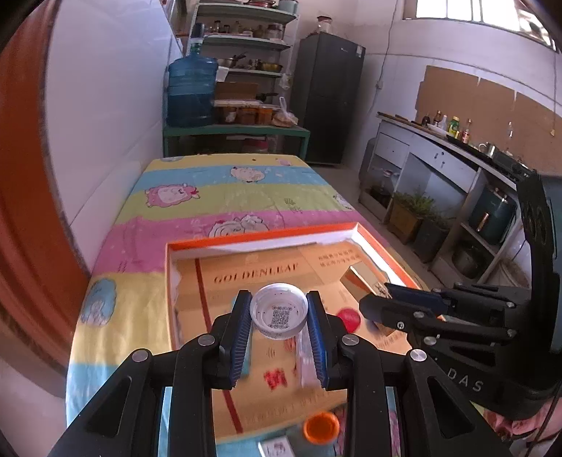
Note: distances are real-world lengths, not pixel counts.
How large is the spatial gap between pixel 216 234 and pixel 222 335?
265mm

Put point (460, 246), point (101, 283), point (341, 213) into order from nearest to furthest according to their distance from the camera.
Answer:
point (101, 283) → point (341, 213) → point (460, 246)

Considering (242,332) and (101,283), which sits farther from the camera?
(101,283)

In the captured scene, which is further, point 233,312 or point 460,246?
point 460,246

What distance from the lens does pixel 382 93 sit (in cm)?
183.3

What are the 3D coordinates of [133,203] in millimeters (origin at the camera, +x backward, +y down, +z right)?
(-379, -54, -296)

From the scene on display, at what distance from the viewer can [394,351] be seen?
0.208 meters

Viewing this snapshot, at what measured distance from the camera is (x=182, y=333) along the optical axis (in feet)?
0.622

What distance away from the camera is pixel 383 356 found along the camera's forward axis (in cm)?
6.7

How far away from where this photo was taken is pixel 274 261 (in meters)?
0.304

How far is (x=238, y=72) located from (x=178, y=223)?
2096mm

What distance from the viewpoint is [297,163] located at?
0.699 metres

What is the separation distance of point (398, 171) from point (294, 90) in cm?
138.8

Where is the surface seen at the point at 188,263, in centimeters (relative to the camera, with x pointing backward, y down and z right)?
(-27.5, 4.6, -12.1)

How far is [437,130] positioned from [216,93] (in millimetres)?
1251

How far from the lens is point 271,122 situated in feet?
3.926

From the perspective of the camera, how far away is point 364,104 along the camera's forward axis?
6.835 ft
